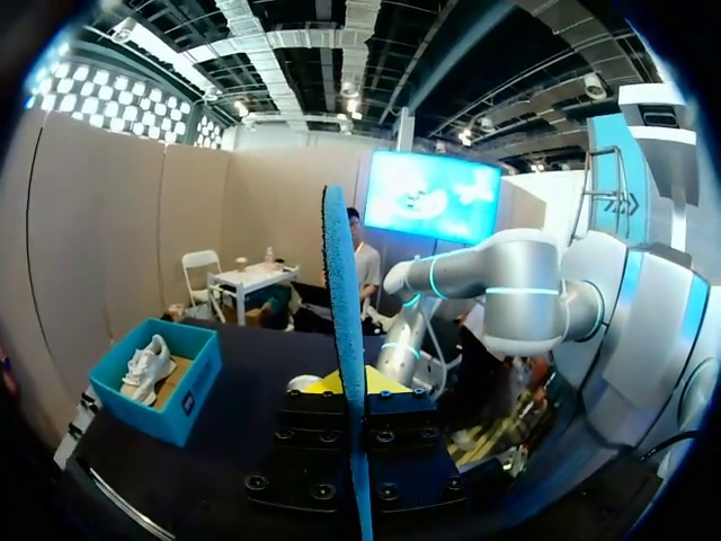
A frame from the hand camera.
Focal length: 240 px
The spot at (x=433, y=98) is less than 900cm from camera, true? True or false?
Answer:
true
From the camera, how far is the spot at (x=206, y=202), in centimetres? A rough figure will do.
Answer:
211cm
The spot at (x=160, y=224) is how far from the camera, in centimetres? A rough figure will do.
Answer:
165cm
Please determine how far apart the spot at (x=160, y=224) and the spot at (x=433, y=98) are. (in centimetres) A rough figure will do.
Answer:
600cm
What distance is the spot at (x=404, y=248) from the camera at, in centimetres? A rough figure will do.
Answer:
206cm
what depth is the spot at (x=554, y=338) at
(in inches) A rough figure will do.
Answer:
10in
